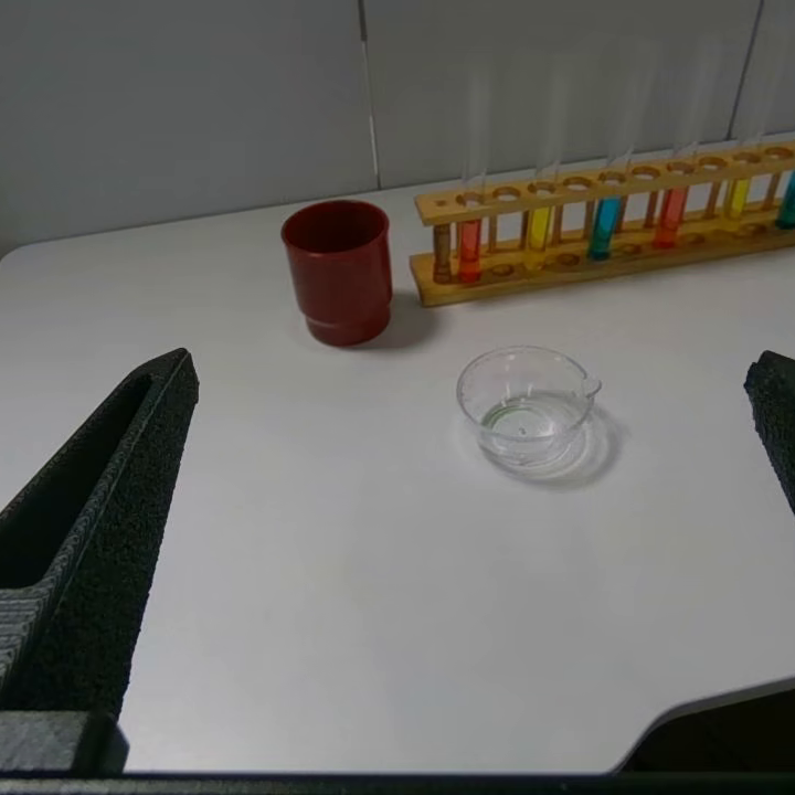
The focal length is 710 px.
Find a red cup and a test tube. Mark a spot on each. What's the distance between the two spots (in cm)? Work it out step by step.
Red cup: pixel (336, 230), depth ~ 56.6 cm
Test tube: pixel (709, 48), depth ~ 70.0 cm
Gap in the image plane ~ 41.2 cm
Depth gap = 70.0 - 56.6 = 13.4 cm
Total distance = sqrt(gap in the image plane**2 + depth gap**2) = sqrt(41.2**2 + 13.4**2) = 43.3 cm
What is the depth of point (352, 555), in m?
0.42
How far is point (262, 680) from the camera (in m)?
0.37
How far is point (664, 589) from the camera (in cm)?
39.4
